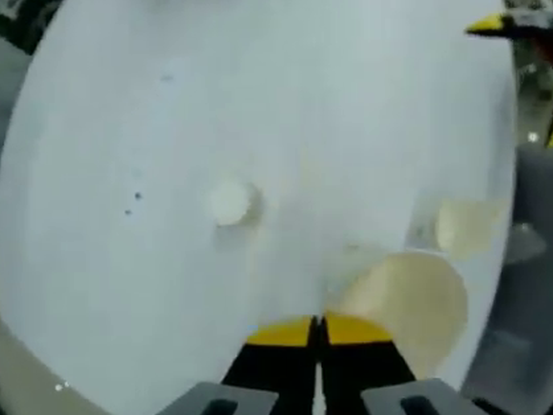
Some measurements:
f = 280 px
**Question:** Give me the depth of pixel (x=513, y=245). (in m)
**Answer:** The camera is 0.342 metres from pixel (x=513, y=245).

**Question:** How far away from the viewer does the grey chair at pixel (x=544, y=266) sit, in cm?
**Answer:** It's about 28.5 centimetres away.

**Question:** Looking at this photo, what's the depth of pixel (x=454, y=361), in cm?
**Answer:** Its depth is about 33.9 centimetres.

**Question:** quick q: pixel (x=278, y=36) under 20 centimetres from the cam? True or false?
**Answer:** False

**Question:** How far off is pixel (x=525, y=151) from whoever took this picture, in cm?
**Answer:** Depth: 32.6 centimetres.

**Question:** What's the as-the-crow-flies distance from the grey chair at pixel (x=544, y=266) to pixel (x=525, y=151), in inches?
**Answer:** Somewhere around 7.7 inches.

